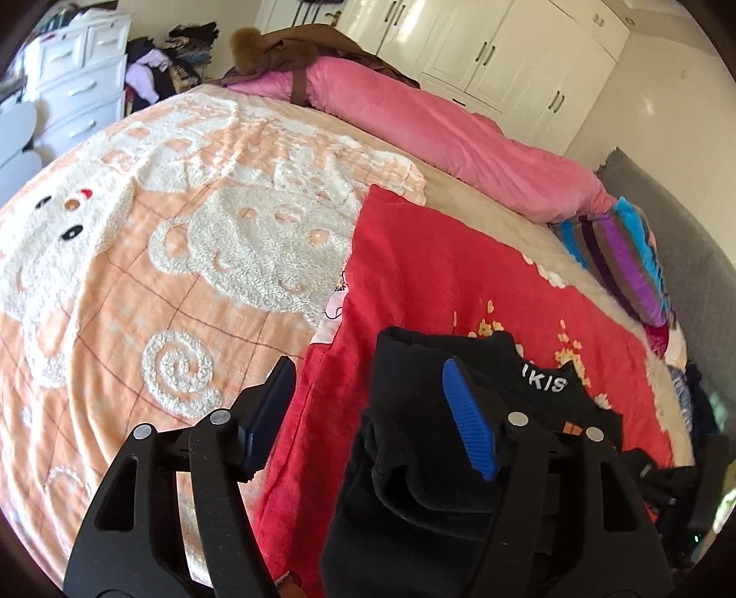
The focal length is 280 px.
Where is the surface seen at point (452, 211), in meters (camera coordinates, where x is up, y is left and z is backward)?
(0.159, -0.164, -0.518)

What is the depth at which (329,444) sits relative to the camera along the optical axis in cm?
17.1

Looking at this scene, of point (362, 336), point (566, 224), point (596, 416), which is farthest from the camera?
point (566, 224)

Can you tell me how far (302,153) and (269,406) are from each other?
0.463 metres

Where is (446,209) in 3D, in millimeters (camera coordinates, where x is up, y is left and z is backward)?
(160, -151, -512)

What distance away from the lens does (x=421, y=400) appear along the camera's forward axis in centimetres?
17.9

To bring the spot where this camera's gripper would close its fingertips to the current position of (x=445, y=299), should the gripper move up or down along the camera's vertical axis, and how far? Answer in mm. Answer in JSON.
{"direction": "up", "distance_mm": 29}

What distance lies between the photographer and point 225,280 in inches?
9.12

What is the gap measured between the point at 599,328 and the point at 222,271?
2.124 ft

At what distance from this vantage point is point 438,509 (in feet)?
0.397

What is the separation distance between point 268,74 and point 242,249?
70.8cm

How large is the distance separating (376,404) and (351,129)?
0.666 metres

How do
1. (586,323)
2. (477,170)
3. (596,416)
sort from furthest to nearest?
(477,170), (586,323), (596,416)

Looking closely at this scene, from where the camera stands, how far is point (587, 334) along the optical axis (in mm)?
395

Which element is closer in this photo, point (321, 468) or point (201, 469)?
point (201, 469)

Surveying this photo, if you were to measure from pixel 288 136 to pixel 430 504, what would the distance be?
1.926 ft

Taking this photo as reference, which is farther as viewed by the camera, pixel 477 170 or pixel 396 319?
pixel 477 170

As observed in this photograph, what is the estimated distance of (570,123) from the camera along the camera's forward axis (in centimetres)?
179.6

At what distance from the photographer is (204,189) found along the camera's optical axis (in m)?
0.295

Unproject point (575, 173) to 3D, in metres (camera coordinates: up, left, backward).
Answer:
(0.363, -0.628, -0.628)

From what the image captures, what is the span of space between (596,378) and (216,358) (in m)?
0.521

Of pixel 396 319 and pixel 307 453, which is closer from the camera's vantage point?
pixel 307 453

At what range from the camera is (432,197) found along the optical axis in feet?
1.721

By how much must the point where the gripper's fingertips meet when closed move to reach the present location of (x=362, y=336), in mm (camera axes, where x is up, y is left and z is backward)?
(-1, 4, -100)

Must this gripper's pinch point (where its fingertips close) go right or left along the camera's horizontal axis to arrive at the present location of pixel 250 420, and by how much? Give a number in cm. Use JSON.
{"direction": "left", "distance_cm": 3.4}

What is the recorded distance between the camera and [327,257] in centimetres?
29.7

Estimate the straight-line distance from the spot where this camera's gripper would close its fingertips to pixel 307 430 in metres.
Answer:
0.078
